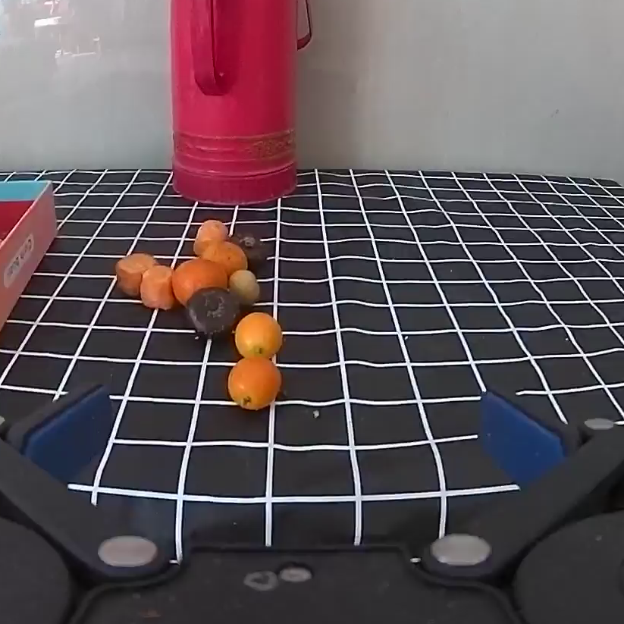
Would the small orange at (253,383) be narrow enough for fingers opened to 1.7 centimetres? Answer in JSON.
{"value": false}

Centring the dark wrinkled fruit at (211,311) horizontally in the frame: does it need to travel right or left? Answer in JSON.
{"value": "right"}

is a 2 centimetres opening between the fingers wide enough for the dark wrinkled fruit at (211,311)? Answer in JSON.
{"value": false}

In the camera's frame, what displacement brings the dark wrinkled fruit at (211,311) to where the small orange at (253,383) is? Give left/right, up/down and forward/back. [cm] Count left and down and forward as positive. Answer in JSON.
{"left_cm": -3.4, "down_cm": 3.5, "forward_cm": -6.6}

